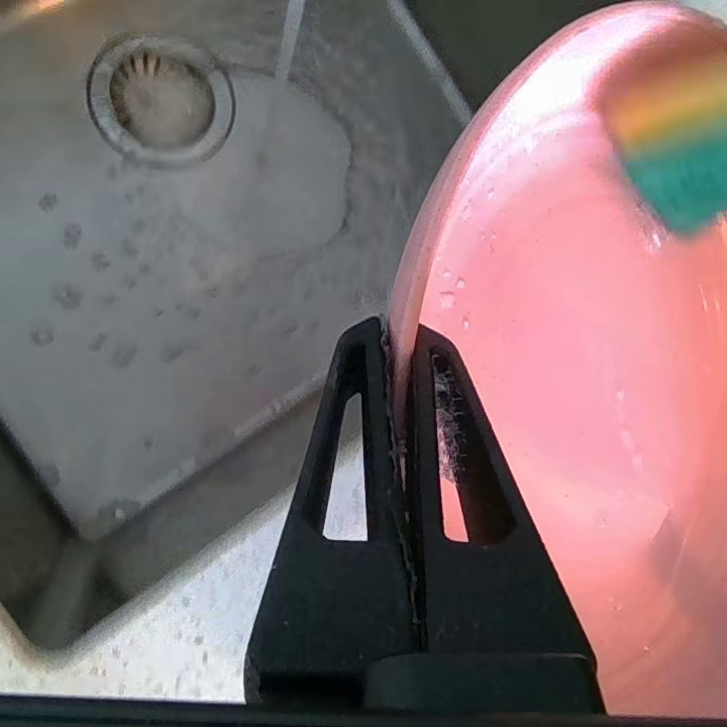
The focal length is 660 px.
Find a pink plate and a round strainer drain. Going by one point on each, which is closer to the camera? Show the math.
Pink plate: at (723, 365), depth ≈ 22.7 cm
Round strainer drain: at (158, 82), depth ≈ 52.0 cm
Compare the depths: 22.7 < 52.0
Closer to the camera: pink plate
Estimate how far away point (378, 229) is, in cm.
57.0
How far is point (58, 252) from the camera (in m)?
0.483
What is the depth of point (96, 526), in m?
0.468
